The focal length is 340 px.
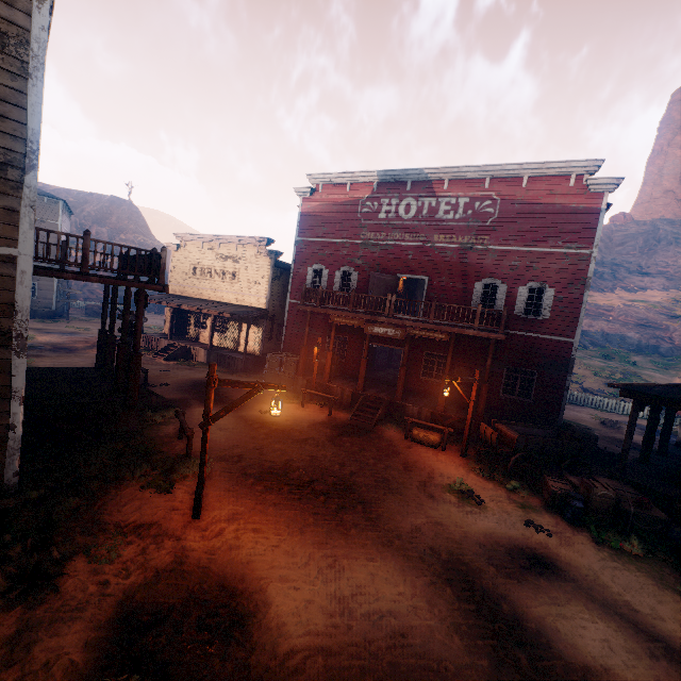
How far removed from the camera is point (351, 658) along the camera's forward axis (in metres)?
4.85

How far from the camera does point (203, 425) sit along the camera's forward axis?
276 inches

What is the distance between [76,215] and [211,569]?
80206 millimetres

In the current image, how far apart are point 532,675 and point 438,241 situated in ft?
54.9

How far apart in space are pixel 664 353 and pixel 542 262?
121 ft

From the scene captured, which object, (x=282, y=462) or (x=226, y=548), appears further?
(x=282, y=462)

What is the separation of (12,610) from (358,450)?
9.08 metres

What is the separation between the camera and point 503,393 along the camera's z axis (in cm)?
1697

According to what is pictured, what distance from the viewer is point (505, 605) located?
243 inches

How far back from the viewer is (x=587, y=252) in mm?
15227

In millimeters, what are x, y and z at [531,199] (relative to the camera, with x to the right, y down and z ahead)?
(9071, -6696, 16172)

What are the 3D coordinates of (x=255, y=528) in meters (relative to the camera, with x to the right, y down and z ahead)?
(-1.81, 4.02, 7.29)

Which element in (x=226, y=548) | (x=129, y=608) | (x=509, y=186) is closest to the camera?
(x=129, y=608)

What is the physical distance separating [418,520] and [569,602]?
10.4 feet

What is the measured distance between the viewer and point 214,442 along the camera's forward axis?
11203 millimetres

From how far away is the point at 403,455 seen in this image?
12.3 meters

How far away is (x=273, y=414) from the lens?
7430mm

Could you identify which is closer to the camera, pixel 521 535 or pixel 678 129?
pixel 521 535

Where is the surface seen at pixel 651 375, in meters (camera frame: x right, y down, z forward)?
(30.28, 3.36, 33.12)

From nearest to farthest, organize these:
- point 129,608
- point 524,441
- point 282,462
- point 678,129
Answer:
point 129,608, point 282,462, point 524,441, point 678,129

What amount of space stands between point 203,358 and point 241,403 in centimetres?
1736

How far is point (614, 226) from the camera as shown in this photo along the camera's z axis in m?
65.3

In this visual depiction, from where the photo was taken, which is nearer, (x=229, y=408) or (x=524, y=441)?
(x=229, y=408)
